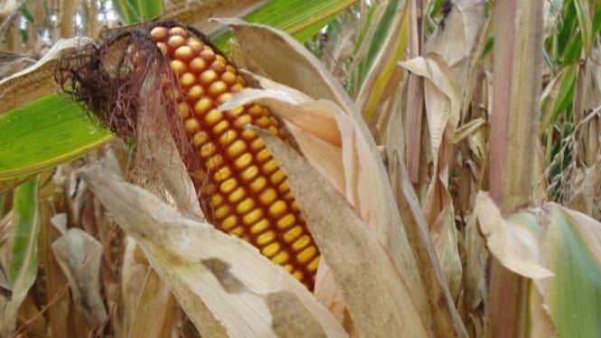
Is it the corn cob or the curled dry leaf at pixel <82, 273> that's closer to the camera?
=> corn cob
